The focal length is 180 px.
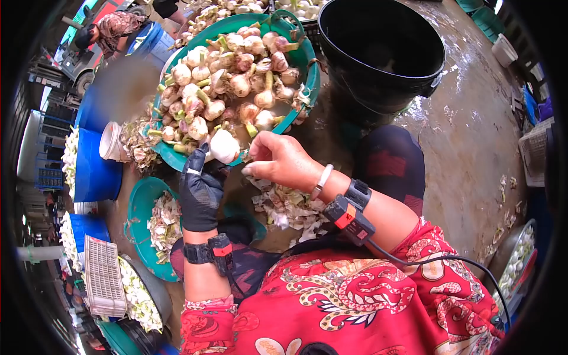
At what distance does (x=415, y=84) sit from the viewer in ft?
0.959

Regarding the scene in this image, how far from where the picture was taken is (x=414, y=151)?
0.808 feet

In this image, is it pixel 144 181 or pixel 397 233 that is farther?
pixel 144 181

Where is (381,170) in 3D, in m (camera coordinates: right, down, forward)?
(0.160, -0.001, 0.263)

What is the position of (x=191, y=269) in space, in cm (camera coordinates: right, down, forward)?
(-15.7, 16.9, 25.1)

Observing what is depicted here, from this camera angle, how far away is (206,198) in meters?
0.277

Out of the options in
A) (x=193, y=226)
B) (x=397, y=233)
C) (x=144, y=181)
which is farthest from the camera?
(x=144, y=181)

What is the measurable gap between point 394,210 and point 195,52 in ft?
2.043

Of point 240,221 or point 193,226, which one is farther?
point 240,221

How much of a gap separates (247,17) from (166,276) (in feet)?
3.965

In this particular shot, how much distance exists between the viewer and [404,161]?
0.242 m

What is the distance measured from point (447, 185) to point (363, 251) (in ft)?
2.201

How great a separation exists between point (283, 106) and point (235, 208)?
0.510 meters

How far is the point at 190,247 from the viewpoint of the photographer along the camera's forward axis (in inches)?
10.09

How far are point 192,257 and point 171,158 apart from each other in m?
0.313

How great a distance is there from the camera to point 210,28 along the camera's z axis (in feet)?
1.463

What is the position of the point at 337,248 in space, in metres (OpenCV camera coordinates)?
(0.100, 0.141, 0.302)

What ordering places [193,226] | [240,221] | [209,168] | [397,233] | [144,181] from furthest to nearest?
[144,181], [240,221], [209,168], [193,226], [397,233]

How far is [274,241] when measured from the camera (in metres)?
0.746

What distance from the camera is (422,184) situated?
0.249 meters

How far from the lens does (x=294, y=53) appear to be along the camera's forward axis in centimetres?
41.8

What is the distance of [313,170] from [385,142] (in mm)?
139
